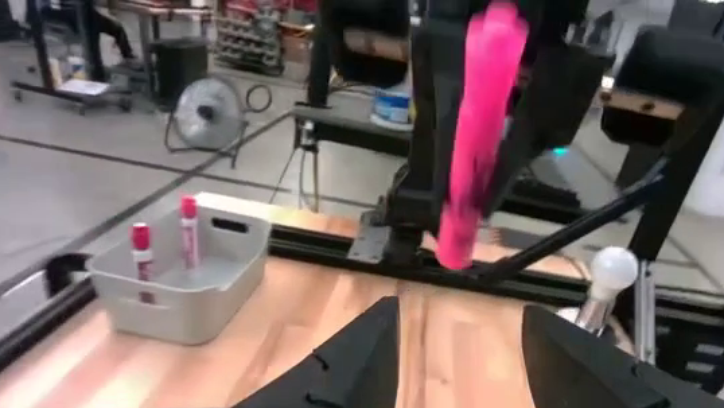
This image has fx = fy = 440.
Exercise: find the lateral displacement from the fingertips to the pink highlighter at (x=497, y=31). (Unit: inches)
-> 0.5 inches to the right
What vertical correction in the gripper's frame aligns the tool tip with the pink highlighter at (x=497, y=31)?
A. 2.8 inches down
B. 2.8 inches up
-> B. 2.8 inches up
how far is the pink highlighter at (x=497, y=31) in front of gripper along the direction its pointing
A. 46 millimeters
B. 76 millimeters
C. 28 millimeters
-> A. 46 millimeters
